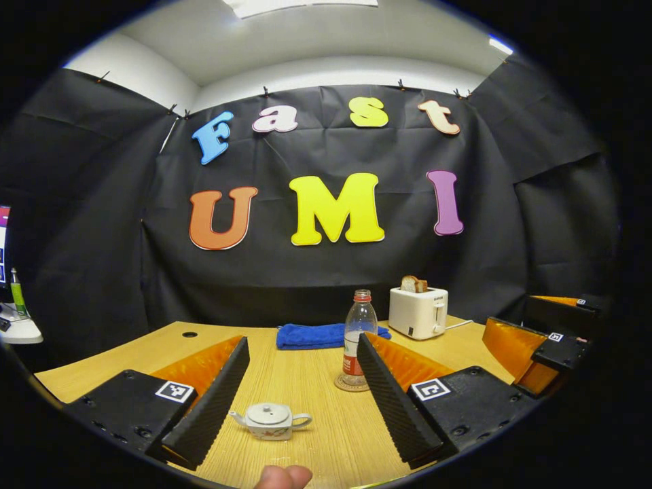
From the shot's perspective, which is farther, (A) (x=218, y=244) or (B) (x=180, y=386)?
(A) (x=218, y=244)

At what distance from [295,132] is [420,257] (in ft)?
2.701

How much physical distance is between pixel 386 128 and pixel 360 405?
3.844 ft

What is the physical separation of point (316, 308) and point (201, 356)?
2.208 feet

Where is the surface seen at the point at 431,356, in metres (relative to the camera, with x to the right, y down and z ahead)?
(0.269, 0.307, 0.423)

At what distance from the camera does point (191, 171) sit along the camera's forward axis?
2.751 feet

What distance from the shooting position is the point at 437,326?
50.2 cm

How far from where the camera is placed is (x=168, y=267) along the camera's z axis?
2.426 feet

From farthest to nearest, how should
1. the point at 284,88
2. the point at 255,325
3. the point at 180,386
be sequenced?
the point at 284,88 > the point at 255,325 > the point at 180,386

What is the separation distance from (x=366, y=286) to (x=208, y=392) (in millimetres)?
720

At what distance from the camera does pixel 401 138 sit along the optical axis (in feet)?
2.878

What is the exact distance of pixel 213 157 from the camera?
85.9cm

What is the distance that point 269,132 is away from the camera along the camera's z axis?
0.893 metres

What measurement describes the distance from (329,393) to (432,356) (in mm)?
277

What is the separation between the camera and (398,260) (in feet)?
2.488

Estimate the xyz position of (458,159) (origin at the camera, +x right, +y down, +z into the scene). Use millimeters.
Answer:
(619, -440, 796)

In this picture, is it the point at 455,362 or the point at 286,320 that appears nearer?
the point at 455,362

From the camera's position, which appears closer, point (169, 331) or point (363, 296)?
point (363, 296)

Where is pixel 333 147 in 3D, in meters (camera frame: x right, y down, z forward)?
(0.040, -0.487, 0.869)

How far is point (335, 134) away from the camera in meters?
0.890

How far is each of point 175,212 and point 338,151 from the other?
2.561 ft

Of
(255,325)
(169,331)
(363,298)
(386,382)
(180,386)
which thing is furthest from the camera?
(255,325)

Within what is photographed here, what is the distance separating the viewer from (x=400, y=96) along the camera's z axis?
94.4 cm
